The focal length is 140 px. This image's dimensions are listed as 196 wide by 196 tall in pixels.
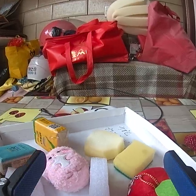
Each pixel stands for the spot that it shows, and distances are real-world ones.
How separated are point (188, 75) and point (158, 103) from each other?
0.722 feet

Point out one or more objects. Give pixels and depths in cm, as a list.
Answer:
- yellow sponge (134, 158): 18.2 cm
- red plush apple (148, 195): 10.7 cm
- white shallow box (136, 115): 28.3 cm
- pink plush (66, 169): 14.9 cm

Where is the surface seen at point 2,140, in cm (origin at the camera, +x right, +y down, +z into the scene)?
(-20.9, 8.7, 24.3)

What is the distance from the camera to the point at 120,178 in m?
0.18

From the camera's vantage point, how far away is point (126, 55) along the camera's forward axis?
633 mm

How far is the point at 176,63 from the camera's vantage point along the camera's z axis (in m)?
0.51

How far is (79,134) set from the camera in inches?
11.32

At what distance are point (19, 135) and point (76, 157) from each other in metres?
0.16

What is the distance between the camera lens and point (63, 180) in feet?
0.46

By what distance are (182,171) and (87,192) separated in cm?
13.5

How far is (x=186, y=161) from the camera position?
0.510 ft

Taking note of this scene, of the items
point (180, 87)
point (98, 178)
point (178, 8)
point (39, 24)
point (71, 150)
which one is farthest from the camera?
point (39, 24)

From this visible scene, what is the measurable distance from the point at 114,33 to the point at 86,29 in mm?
133

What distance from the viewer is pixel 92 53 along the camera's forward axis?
22.61 inches

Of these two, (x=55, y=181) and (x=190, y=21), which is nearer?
(x=55, y=181)

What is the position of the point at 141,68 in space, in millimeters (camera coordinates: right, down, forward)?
(187, -129, 581)

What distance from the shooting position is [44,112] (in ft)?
1.39

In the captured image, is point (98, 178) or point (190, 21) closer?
point (98, 178)
